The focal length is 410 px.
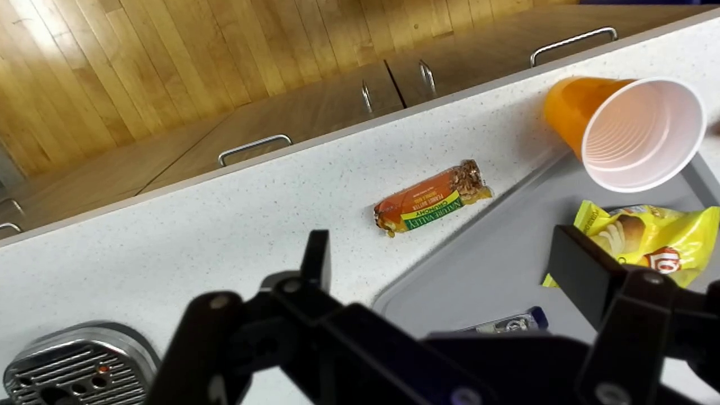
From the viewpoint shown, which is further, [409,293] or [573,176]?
[409,293]

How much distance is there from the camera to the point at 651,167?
34.3 cm

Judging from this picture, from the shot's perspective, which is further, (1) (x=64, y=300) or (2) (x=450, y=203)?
(1) (x=64, y=300)

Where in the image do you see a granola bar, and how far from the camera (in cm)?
[431,199], 44.0 cm

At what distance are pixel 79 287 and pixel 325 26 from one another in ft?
3.145

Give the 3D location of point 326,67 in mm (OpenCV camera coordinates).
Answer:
(-114, -397, 1254)

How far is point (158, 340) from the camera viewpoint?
555 millimetres

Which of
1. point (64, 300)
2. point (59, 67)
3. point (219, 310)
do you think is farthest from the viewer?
point (59, 67)

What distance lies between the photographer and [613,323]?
0.088m

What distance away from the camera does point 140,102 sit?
130.4cm

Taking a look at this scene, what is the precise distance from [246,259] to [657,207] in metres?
0.478

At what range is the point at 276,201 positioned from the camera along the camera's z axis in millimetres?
470

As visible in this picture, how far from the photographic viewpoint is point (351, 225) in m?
0.483

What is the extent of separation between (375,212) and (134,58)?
1.160m

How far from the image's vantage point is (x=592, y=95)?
13.09 inches

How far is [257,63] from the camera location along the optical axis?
1253mm

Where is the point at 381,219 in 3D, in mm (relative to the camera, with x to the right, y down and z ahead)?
(19, 24, 454)

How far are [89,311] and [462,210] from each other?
1.613 ft
